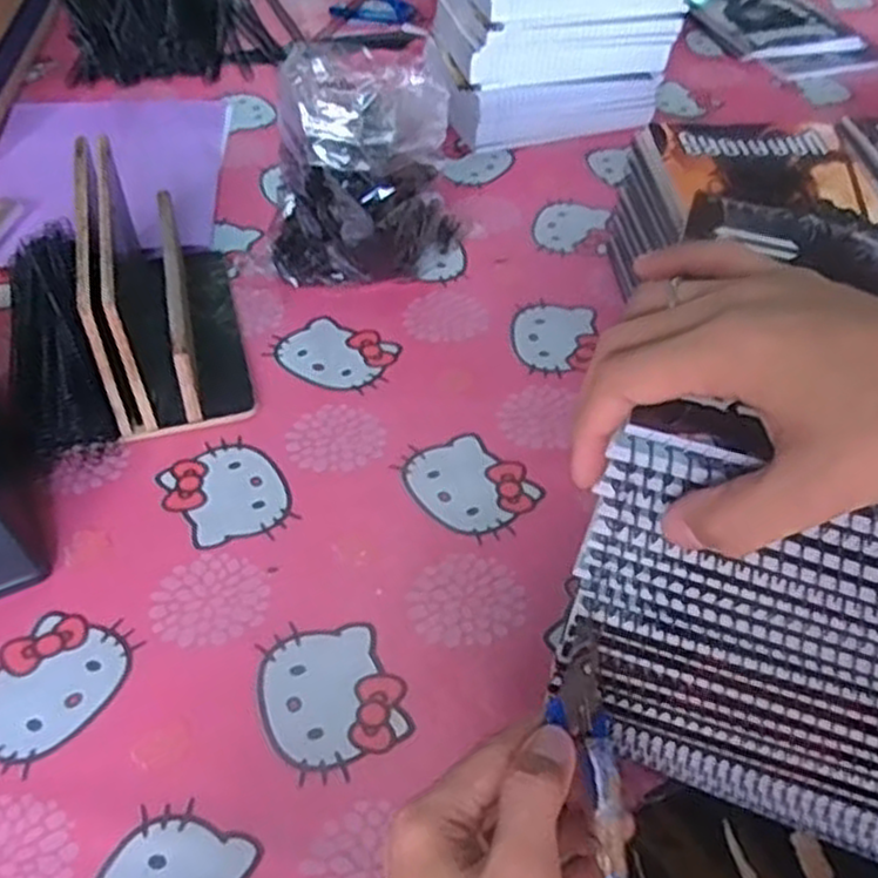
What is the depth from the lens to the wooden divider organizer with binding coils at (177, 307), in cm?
61.1
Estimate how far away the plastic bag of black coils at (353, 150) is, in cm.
68.3
